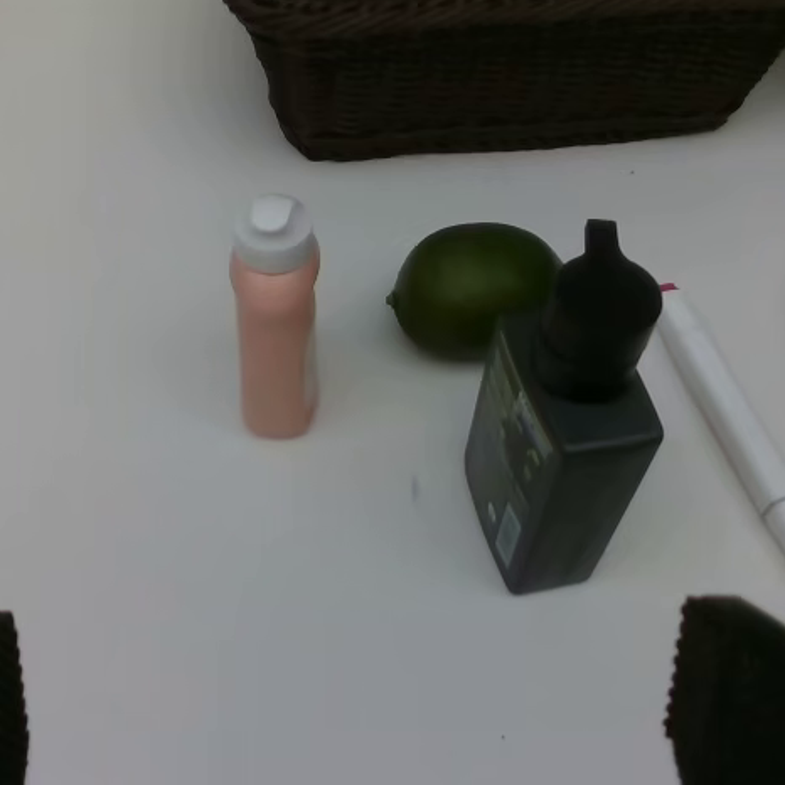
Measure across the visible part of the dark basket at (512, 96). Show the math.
True size ≈ 24.8 cm
Opposite edges: (263, 69), (768, 69)
Size in the image = 768 - 263 = 505 px
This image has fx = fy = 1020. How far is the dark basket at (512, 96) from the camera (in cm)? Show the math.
Depth = focal length * true size / size in the image = 1020 * 24.8 / 505 = 50.1 cm
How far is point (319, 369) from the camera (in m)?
0.462
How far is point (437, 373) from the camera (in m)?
0.461
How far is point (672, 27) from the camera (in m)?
0.476
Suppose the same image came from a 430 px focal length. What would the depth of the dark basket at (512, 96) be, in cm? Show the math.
Depth = focal length * true size / size in the image = 430 * 24.8 / 505 = 21.1 cm
